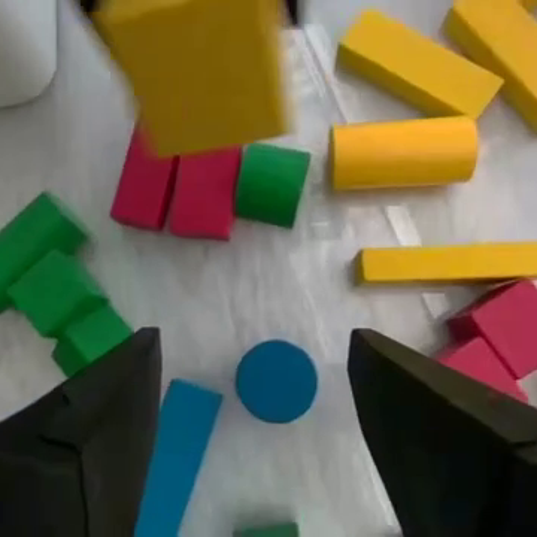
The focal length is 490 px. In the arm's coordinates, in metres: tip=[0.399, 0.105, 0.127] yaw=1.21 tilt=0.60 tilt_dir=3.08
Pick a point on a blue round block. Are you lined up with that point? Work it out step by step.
Blue round block: pixel (276, 379)
Going straight down, the gripper lands at: (271, 358)
Offset right in the picture ≈ 0.002 m
Offset up in the picture ≈ -0.007 m
Picture right, in the arm's axes = (cos(yaw), sin(yaw)) = (cos(1.21), sin(1.21)) = (0.353, 0.936)
Picture up, in the arm's axes = (-sin(yaw), cos(yaw)) = (-0.936, 0.353)
Move = offset right × picture right + offset up × picture up = 0.002 × (0.353, 0.936) + (-0.007) × (-0.936, 0.353) = (0.007, -0.001) m
Goal = tip + move = (0.399, 0.105) + (0.007, -0.001) = (0.406, 0.104) m
Distance to move = √(0.007² + (-0.001)²) = 0.007 m
Lined up (within 0.02 m)? 0.007 < 0.02, so yes
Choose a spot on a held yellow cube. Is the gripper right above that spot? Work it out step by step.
Held yellow cube: pixel (193, 67)
Going straight down, the gripper lands at: (271, 358)
Offset right in the picture ≈ -0.007 m
Offset up in the picture ≈ 0.050 m
Picture right, in the arm's axes = (cos(yaw), sin(yaw)) = (cos(1.21), sin(1.21)) = (0.353, 0.936)
Picture up, in the arm's axes = (-sin(yaw), cos(yaw)) = (-0.936, 0.353)
Move = offset right × picture right + offset up × picture up = -0.007 × (0.353, 0.936) + 0.050 × (-0.936, 0.353) = (-0.049, 0.011) m
Goal = tip + move = (0.399, 0.105) + (-0.049, 0.011) = (0.350, 0.116) m
Distance to move = √((-0.049)² + 0.011²) = 0.050 m
Lined up (within 0.02 m)? 0.050 ≥ 0.02, so no
